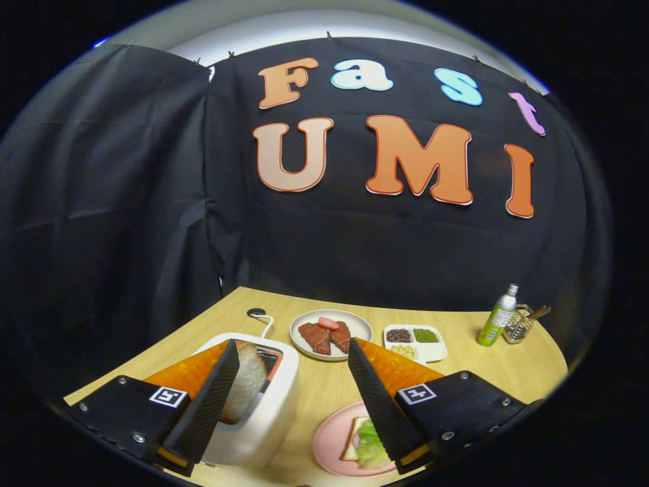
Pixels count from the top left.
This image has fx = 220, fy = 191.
Q1. The pale round plate at (x=358, y=328): less than 0.25 m from camera? If something is missing from the image, reply can't see it.
A1. Nope.

Q2. Do you have the white toaster in sight?
A2. Yep.

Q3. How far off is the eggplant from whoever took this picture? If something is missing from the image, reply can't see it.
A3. can't see it

Q4. At which pixel can you see the white divided tray, and how far away, in m? If something is missing from the image, reply can't see it.
A4. (x=435, y=350), 0.434 m

